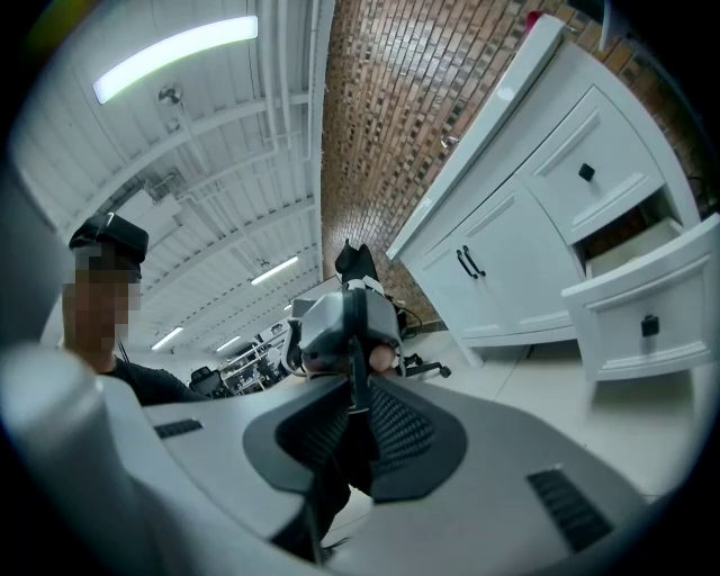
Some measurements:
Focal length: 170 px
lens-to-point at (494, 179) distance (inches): 13
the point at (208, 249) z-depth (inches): 70
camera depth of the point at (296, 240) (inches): 112
